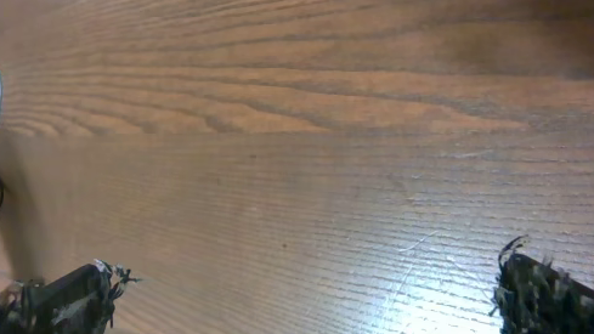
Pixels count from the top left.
[INFO] the spot at pixel column 180, row 179 vs the spot at pixel column 479, row 81 closest: The spot at pixel column 479, row 81.
[INFO] far object the spot at pixel column 96, row 317 vs the spot at pixel column 244, row 270: The spot at pixel column 244, row 270.
[INFO] d_depth(the spot at pixel column 216, row 55, the spot at pixel column 407, row 159): 78 millimeters.
[INFO] viewer distance to the spot at pixel column 581, row 273: 168 millimeters.
[INFO] Euclidean distance the spot at pixel column 216, row 55 to the spot at pixel column 244, row 270: 156 millimeters.
[INFO] the spot at pixel column 479, row 81 to the spot at pixel column 581, row 273 straight line: 94 millimeters.
